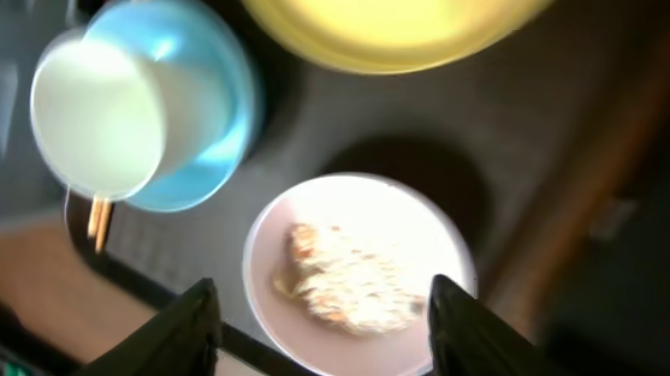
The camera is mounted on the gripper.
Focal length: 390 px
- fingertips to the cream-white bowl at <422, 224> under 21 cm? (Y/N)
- Y
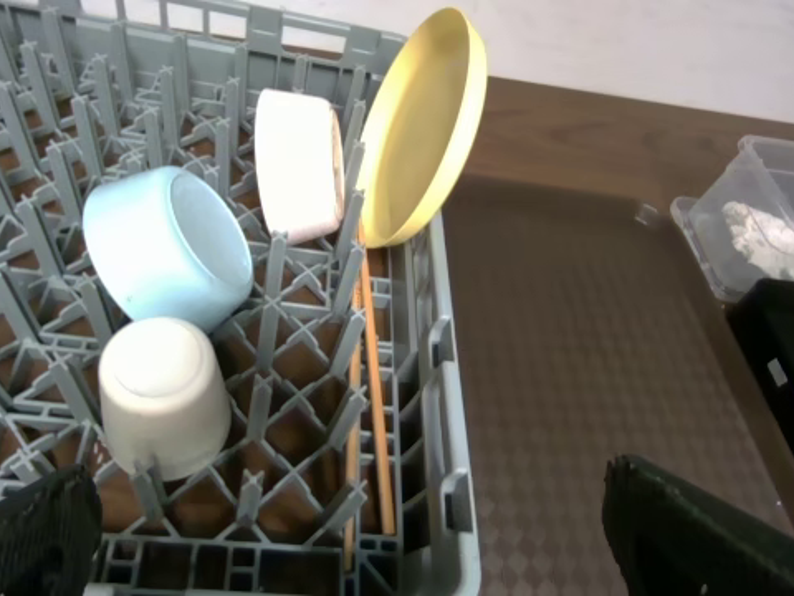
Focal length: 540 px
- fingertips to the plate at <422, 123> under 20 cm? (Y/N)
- N
